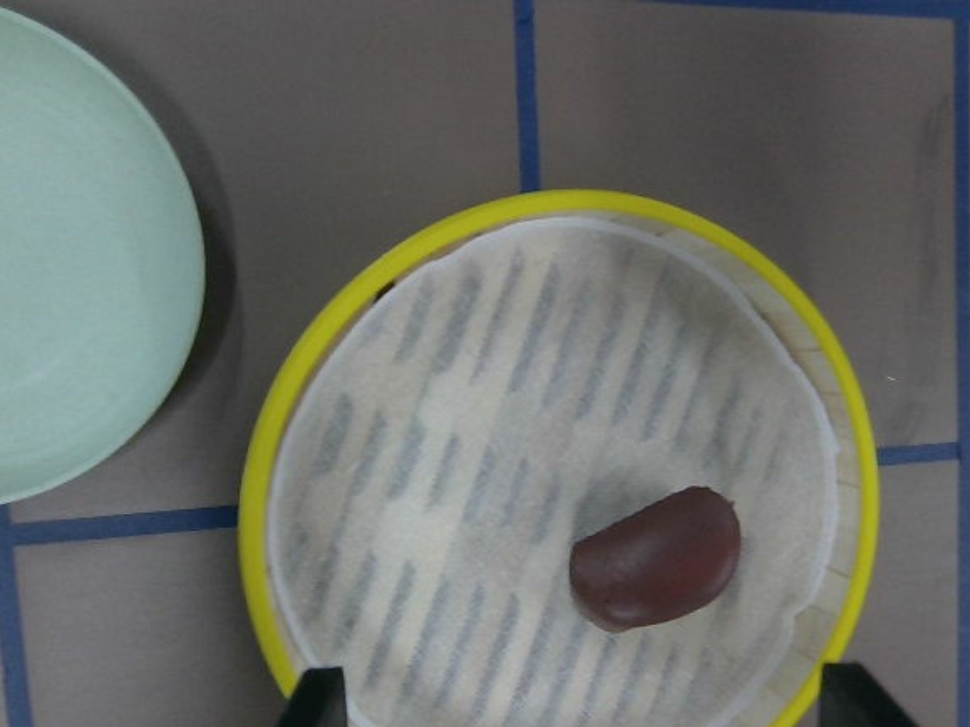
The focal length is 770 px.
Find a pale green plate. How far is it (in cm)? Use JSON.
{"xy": [89, 243], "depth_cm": 32.6}
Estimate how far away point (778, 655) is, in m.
0.295
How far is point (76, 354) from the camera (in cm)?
32.7
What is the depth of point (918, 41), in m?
0.406
